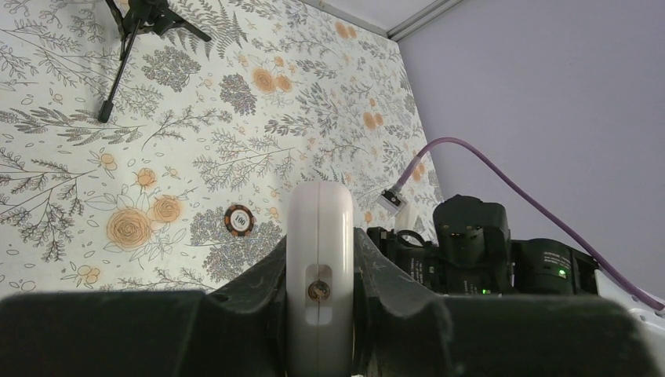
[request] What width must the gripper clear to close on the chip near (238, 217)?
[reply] 3.9 centimetres
